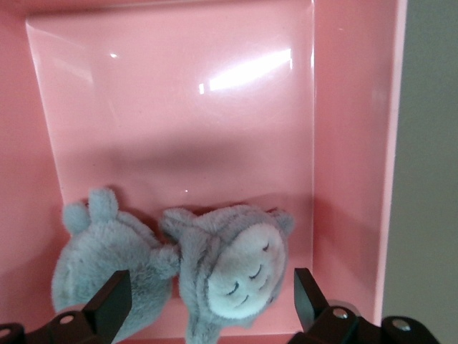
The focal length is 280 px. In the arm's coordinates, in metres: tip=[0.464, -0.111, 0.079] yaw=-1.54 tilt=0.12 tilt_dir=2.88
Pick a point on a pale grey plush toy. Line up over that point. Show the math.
Pale grey plush toy: pixel (234, 246)
Spot straight below the gripper: (215, 251)
Error right in the image: about 0.013 m
Error up in the image: about 0.004 m
Image right, in the arm's axes = (cos(yaw), sin(yaw)) = (cos(-1.54), sin(-1.54)) = (0.031, -1.000)
Image up, in the arm's axes = (-sin(yaw), cos(yaw)) = (1.000, 0.031)
Move = error right * image right + error up * image up = 0.013 * (0.031, -1.000) + 0.004 * (1.000, 0.031) = (0.004, -0.013) m
Target = tip + move = (0.464, -0.111) + (0.004, -0.013) = (0.468, -0.124) m
Distance to move = sqrt(0.004^2 + (-0.013)^2) = 0.014 m
Lined up before the move (within 0.02 m)? 0.014 < 0.02, so yes
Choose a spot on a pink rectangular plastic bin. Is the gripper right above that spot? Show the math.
Pink rectangular plastic bin: pixel (196, 104)
Spot straight below the gripper: (215, 251)
Error right in the image: about -0.017 m
Error up in the image: about 0.100 m
Image right, in the arm's axes = (cos(yaw), sin(yaw)) = (cos(-1.54), sin(-1.54)) = (0.031, -1.000)
Image up, in the arm's axes = (-sin(yaw), cos(yaw)) = (1.000, 0.031)
Move = error right * image right + error up * image up = -0.017 * (0.031, -1.000) + 0.100 * (1.000, 0.031) = (0.099, 0.020) m
Target = tip + move = (0.464, -0.111) + (0.099, 0.020) = (0.563, -0.091) m
Distance to move = sqrt(0.099^2 + 0.020^2) = 0.101 m
Lined up (within 0.02 m)? 0.101 >= 0.02, so no
